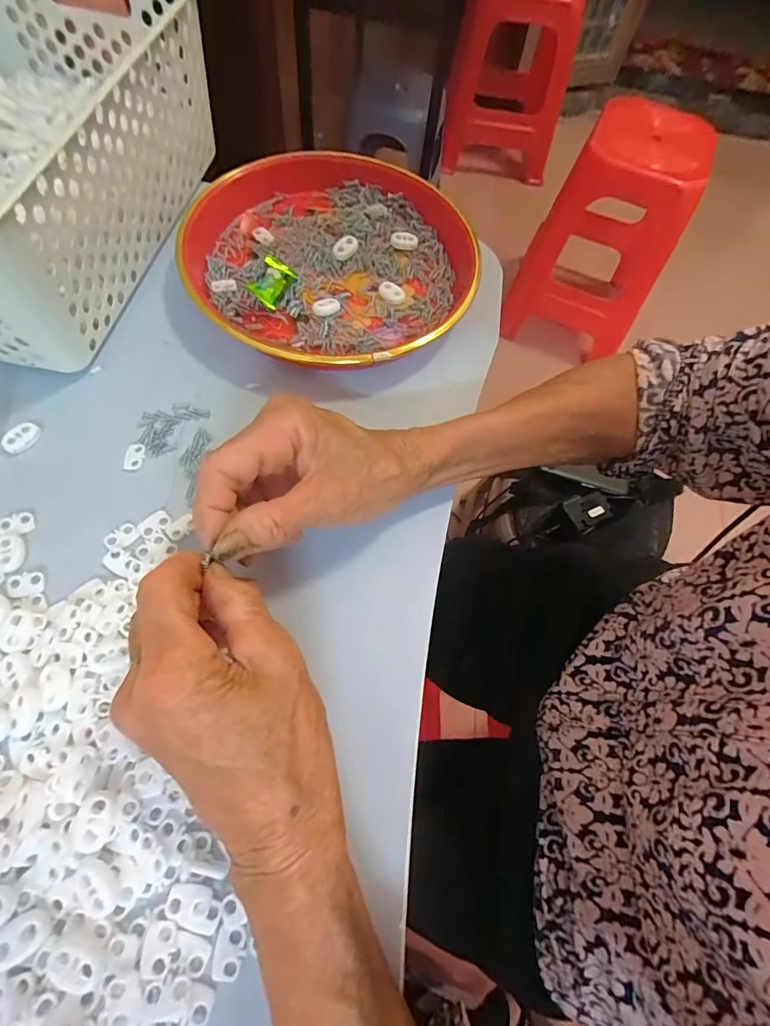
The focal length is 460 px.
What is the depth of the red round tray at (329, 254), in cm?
35.0
